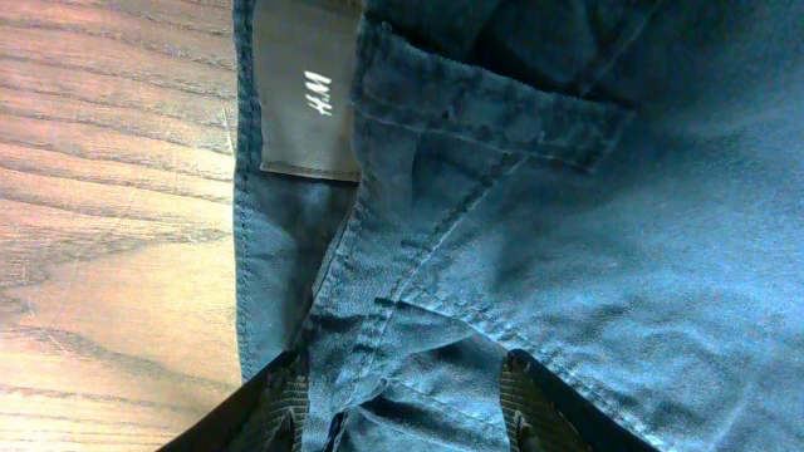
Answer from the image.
Prompt: Relative to the gripper, where exactly is the navy-blue denim-like cloth @ (568,224): left/right, above/below, ahead/behind?
A. 0.038 m to the left, 0.032 m up, 0.013 m forward B. 0.038 m to the left, 0.032 m down, 0.013 m forward C. 0.038 m to the right, 0.032 m up, 0.013 m forward D. 0.038 m to the right, 0.032 m down, 0.013 m forward
Response: C

Prompt: For alignment with the pale sewn-in label @ (305,29), is a rightward move of the end effector required?
A. No B. Yes
Response: A

Prompt: Up or down relative to the camera picture to get the arm pointing at the pale sewn-in label @ (305,29)?
A. down B. up
Response: B

Prompt: Distance the end effector must still advance to come level with the pale sewn-in label @ (305,29)?
A. 0.130 m B. 0.283 m C. 0.027 m D. 0.059 m
Response: C

